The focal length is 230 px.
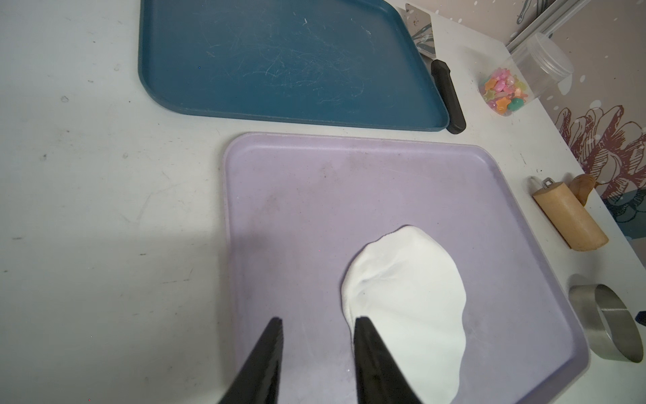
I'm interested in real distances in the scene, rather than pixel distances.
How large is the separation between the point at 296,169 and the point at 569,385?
1.128 feet

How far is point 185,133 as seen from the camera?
192mm

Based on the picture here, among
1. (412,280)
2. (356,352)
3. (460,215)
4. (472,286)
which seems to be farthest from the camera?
(460,215)

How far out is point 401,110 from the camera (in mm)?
314

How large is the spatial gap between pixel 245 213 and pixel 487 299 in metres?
0.262

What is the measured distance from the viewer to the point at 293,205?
0.657ft

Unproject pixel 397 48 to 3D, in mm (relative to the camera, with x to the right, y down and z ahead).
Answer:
(132, -232, 377)

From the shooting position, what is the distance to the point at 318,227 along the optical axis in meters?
0.201

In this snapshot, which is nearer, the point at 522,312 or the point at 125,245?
the point at 125,245

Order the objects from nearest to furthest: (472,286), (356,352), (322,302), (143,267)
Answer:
(356,352), (143,267), (322,302), (472,286)

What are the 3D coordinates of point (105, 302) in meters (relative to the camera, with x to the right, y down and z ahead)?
(-0.127, 0.059, 0.135)

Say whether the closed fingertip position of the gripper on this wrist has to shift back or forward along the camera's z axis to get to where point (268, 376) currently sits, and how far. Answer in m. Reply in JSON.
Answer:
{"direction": "back", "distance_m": 0.027}

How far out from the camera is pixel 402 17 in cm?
44.2

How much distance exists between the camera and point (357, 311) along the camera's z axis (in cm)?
18.2

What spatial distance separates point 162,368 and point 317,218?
0.138 meters

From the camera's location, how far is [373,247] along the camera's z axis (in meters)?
0.212

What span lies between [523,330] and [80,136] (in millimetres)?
438

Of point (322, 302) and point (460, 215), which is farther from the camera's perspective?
point (460, 215)

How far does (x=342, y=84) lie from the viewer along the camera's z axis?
0.287 meters

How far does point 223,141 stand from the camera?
0.203m

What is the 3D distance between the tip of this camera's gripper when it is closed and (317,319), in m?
0.085

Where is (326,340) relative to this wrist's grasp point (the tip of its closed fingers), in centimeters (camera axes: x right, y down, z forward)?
(0.6, 5.0, 7.4)

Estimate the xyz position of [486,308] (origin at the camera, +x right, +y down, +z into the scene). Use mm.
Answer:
(174, 109, 236)

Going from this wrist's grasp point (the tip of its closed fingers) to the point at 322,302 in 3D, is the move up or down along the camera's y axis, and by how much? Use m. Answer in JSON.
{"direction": "down", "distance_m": 0.027}

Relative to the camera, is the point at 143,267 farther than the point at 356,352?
Yes

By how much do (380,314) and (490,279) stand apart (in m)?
0.156

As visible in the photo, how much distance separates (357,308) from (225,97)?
214 millimetres
